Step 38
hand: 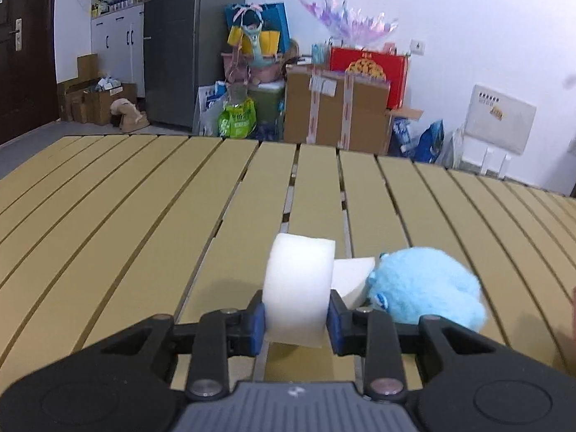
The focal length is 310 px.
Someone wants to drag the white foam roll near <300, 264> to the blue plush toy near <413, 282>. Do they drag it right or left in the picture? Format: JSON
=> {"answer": "right"}
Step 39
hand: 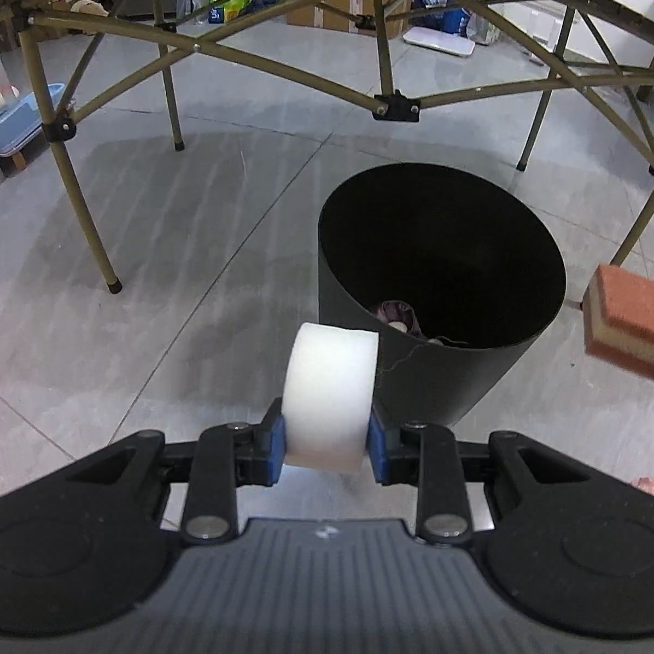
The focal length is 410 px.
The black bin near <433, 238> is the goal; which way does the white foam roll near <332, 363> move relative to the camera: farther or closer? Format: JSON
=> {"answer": "farther"}
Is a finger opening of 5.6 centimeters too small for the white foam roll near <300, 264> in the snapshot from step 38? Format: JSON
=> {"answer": false}
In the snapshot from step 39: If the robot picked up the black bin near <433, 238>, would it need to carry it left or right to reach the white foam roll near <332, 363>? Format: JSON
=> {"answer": "left"}
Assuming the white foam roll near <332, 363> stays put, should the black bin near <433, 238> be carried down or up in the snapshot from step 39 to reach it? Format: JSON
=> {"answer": "down"}
